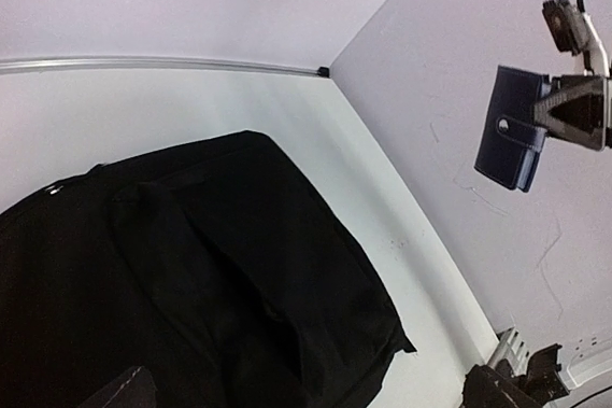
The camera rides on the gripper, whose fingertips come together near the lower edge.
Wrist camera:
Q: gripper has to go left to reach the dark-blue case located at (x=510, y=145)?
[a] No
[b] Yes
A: a
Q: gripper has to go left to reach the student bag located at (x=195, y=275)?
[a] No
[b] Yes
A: b
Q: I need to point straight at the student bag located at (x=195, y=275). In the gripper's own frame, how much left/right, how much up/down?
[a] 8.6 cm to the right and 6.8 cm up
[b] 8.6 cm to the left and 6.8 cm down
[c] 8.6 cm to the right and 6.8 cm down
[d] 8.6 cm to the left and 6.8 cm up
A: b
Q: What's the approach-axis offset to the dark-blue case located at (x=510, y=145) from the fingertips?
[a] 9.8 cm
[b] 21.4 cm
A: b
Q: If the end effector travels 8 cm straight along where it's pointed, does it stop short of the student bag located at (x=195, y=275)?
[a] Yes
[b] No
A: a
